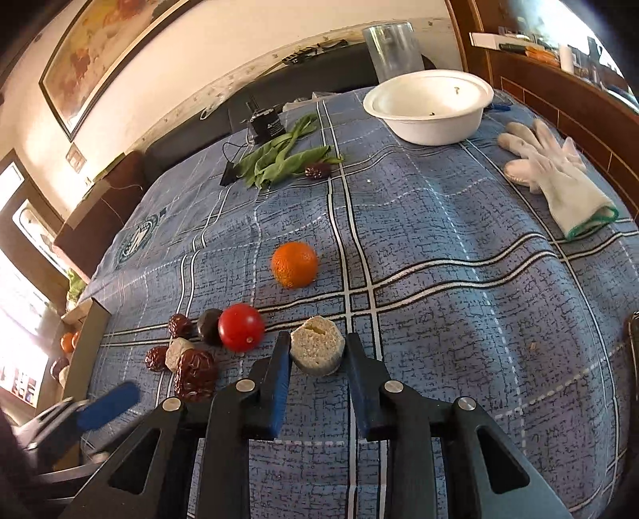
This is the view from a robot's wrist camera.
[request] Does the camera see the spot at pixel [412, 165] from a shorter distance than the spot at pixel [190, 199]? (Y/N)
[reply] Y.
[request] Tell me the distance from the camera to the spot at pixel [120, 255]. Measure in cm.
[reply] 37.5
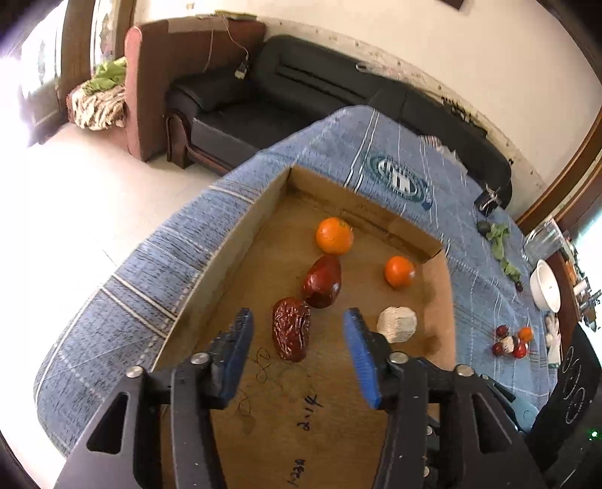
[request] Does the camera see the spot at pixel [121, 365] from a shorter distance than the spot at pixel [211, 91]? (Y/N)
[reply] Y.
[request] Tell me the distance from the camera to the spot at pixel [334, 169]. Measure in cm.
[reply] 30.5
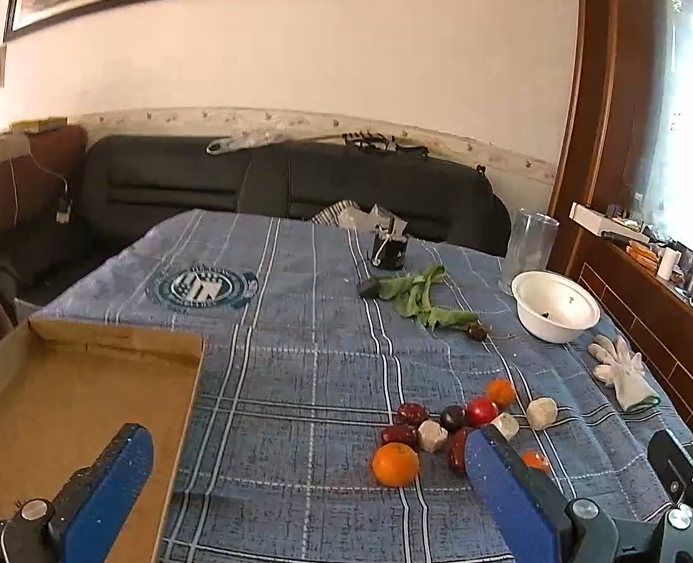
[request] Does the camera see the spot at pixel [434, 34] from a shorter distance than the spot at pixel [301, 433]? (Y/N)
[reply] N.
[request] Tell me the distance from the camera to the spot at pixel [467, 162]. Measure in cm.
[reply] 159.3
